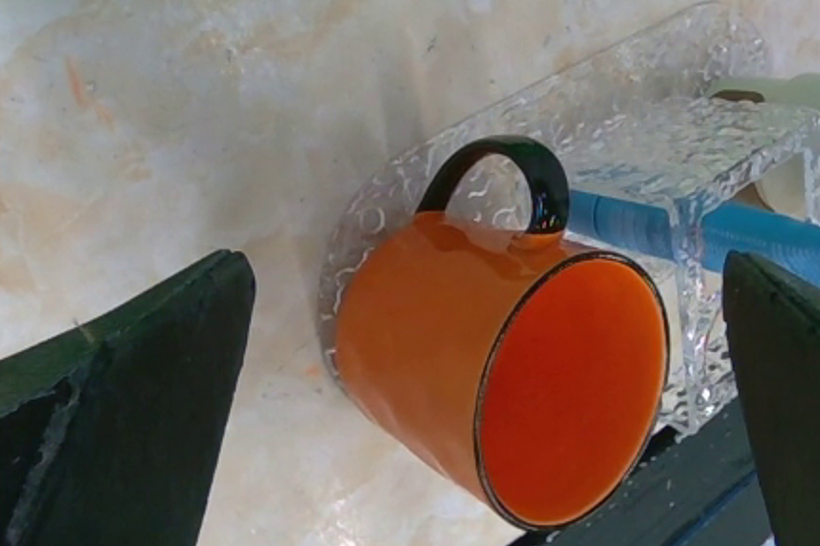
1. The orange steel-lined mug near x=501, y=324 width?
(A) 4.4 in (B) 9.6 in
A
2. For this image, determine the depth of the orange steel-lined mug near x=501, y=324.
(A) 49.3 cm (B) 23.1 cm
B
